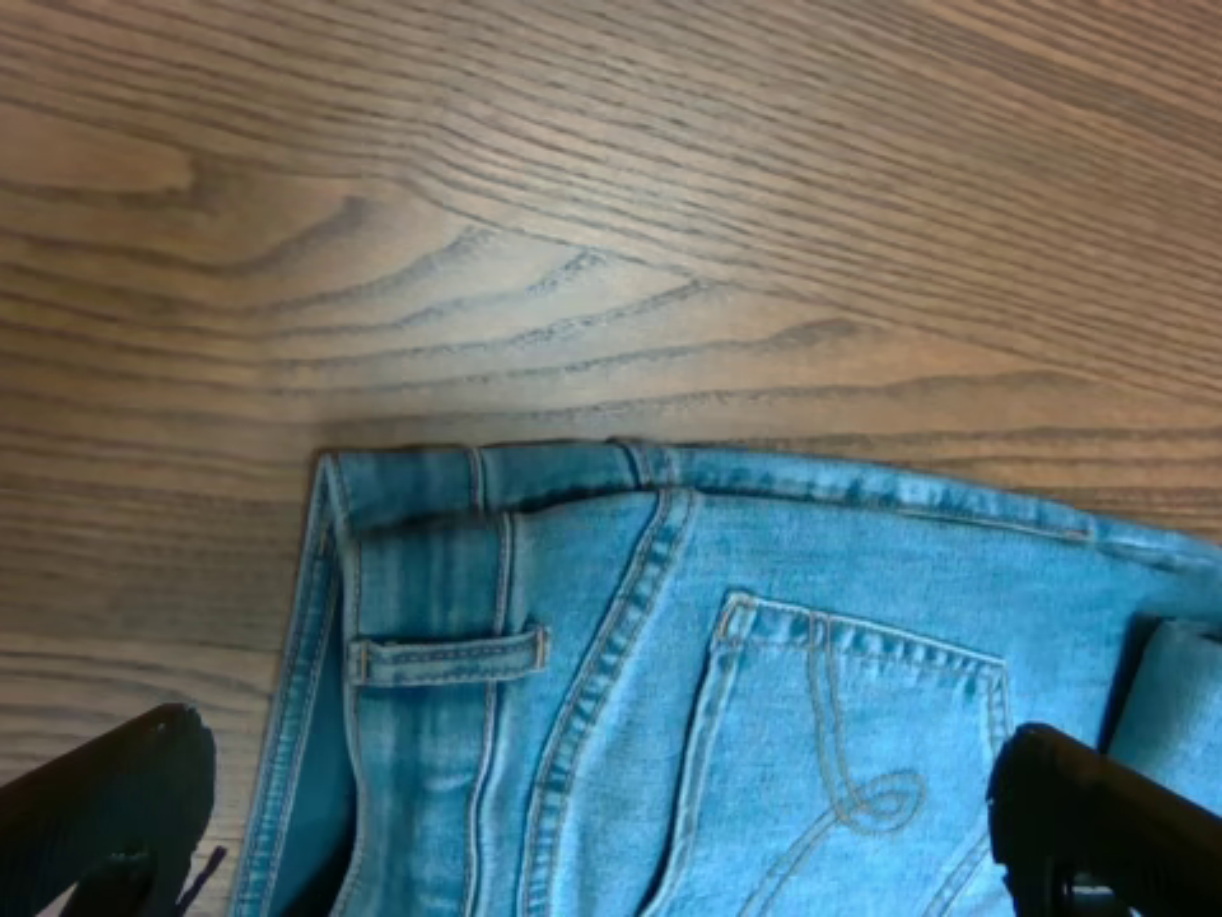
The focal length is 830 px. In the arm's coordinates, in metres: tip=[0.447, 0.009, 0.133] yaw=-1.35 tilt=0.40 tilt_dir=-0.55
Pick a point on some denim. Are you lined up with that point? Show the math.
Denim: pixel (670, 666)
Spot straight below the gripper: (477, 529)
Error right in the image: about 0.054 m
Error up in the image: about -0.044 m
Image right, in the arm's axes = (cos(yaw), sin(yaw)) = (cos(-1.35), sin(-1.35)) = (0.219, -0.976)
Image up, in the arm's axes = (-sin(yaw), cos(yaw)) = (0.976, 0.219)
Move = error right * image right + error up * image up = 0.054 * (0.219, -0.976) + (-0.044) * (0.976, 0.219) = (-0.031, -0.062) m
Target = tip + move = (0.447, 0.009) + (-0.031, -0.062) = (0.416, -0.053) m
Distance to move = sqrt((-0.031)^2 + (-0.062)^2) = 0.069 m
Lined up (within 0.02 m)? 0.069 >= 0.02, so no
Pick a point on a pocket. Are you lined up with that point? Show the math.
Pocket: pixel (846, 737)
Spot straight below the gripper: (477, 529)
Error right in the image: about 0.116 m
Error up in the image: about -0.079 m
Image right, in the arm's axes = (cos(yaw), sin(yaw)) = (cos(-1.35), sin(-1.35)) = (0.219, -0.976)
Image up, in the arm's axes = (-sin(yaw), cos(yaw)) = (0.976, 0.219)
Move = error right * image right + error up * image up = 0.116 * (0.219, -0.976) + (-0.079) * (0.976, 0.219) = (-0.052, -0.131) m
Target = tip + move = (0.447, 0.009) + (-0.052, -0.131) = (0.395, -0.122) m
Distance to move = sqrt((-0.052)^2 + (-0.131)^2) = 0.141 m
Lined up (within 0.02 m)? 0.141 >= 0.02, so no
